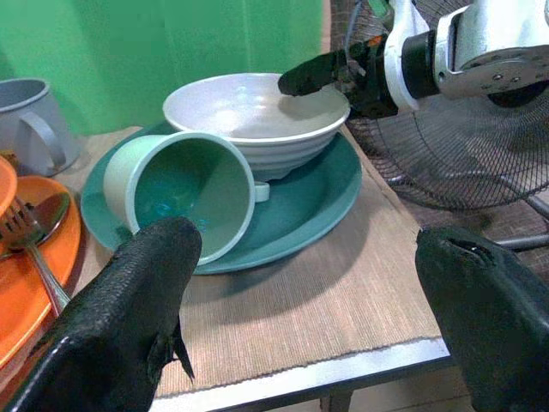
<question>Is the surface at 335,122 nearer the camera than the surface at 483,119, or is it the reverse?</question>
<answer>Should be the surface at 335,122.</answer>
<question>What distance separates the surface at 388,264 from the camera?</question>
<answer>That's 10.2 inches.</answer>
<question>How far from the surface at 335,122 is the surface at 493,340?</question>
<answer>I'd say 9.2 inches.</answer>
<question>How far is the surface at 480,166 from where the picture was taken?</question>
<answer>I'd estimate 21.3 inches.</answer>
